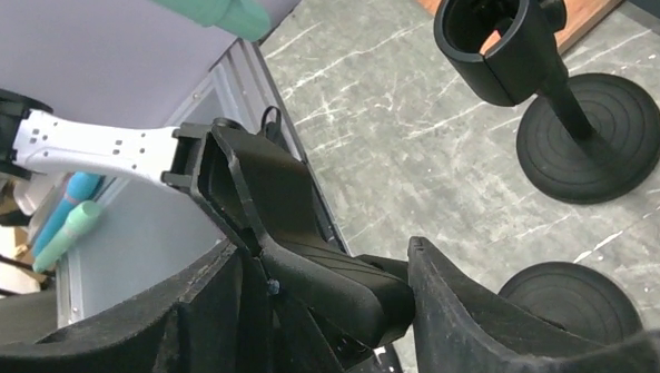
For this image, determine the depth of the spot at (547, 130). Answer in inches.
16 in.
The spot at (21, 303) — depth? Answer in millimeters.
1270 mm.
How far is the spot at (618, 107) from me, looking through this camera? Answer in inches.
14 in.
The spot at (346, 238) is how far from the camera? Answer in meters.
0.52 m.
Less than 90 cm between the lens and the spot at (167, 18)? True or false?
True.
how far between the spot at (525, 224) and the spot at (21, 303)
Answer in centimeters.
132 cm.
